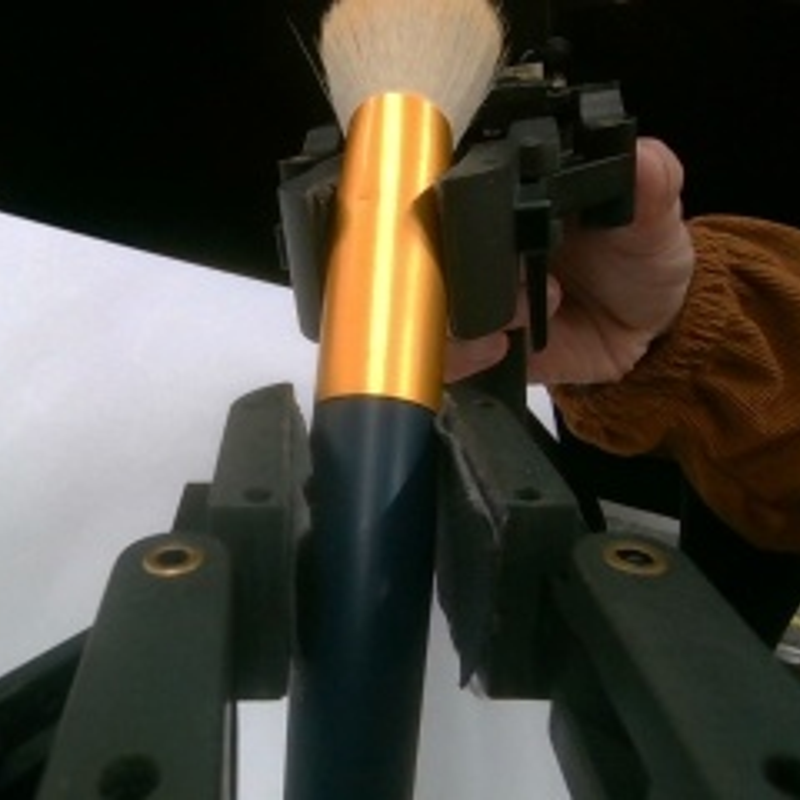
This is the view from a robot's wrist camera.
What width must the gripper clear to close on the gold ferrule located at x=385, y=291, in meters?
0.013 meters
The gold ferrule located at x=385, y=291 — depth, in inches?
3.5 inches
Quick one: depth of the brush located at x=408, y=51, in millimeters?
101 millimeters
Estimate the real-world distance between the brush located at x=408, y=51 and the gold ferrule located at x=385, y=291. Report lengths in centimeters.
3.7 centimeters
